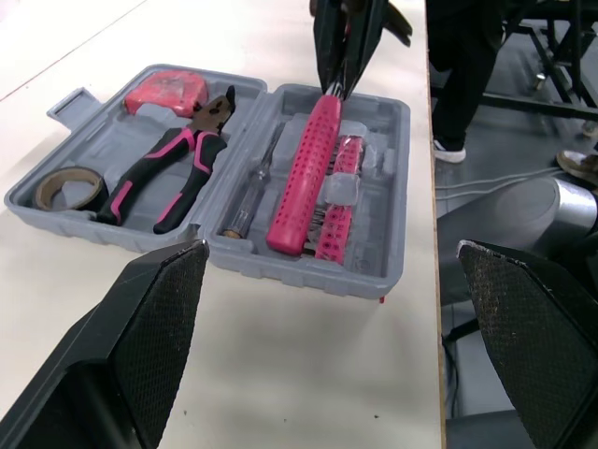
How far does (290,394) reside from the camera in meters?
0.17

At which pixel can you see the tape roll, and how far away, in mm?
(67, 185), 248 mm

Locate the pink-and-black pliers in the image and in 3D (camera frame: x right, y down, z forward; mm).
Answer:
(203,168), at (-68, -39, 257)

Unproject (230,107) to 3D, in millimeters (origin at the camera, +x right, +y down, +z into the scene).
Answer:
(-60, -100, 313)

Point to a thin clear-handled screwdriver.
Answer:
(253, 191)

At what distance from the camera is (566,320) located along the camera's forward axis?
63 mm

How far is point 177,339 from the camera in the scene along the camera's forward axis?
3.13 inches

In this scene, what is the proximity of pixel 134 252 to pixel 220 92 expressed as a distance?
0.607ft

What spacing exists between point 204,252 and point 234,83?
281 mm

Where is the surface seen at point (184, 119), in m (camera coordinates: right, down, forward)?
(-0.096, -0.087, 0.304)

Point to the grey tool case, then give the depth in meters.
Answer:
(307,279), 0.204 meters

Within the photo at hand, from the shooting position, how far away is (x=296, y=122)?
304mm

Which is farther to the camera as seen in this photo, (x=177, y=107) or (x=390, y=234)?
(x=177, y=107)

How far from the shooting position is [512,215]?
1.202ft

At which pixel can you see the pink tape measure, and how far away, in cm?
[167,89], 31.9 cm

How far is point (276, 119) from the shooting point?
307mm

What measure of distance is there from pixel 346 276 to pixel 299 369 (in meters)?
0.05

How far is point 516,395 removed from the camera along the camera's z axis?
0.252 feet

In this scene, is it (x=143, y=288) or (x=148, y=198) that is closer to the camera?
(x=143, y=288)

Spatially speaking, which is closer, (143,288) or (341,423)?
(143,288)

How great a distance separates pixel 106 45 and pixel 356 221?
37.0 centimetres

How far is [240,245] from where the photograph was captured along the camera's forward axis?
0.21 metres
